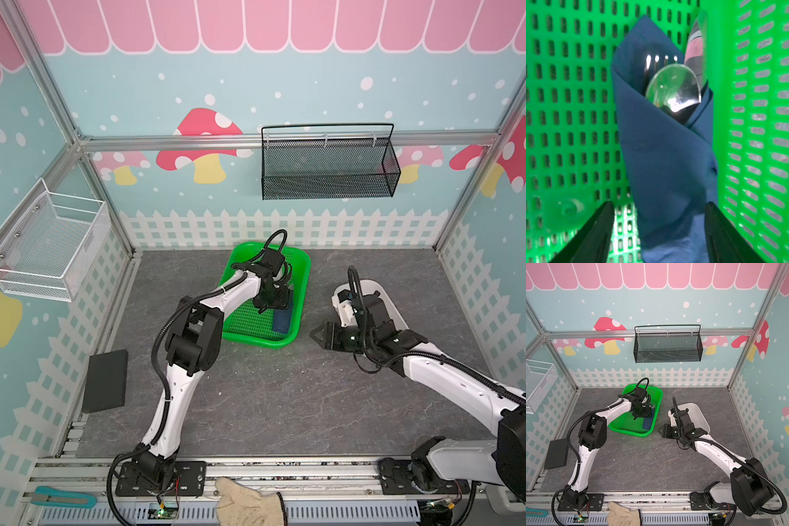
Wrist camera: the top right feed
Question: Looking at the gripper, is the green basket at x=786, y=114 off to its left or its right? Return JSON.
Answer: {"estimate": "right"}

